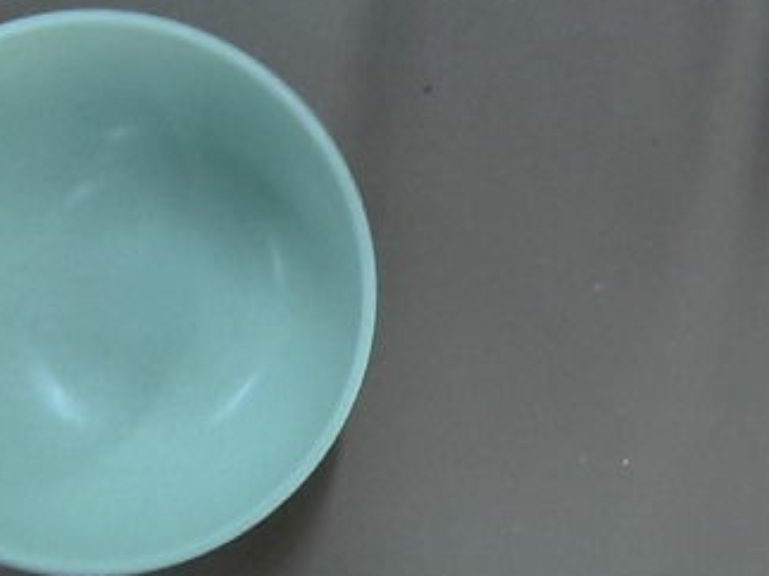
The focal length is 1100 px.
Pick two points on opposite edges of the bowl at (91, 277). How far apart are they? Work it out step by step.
Real size ≈ 13.6 cm
Opposite edges: (90, 10), (90, 574)
Size in the image = 574 − 10 = 564 px
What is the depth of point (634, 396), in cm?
33.0
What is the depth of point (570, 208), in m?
0.329
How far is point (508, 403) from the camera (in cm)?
32.8
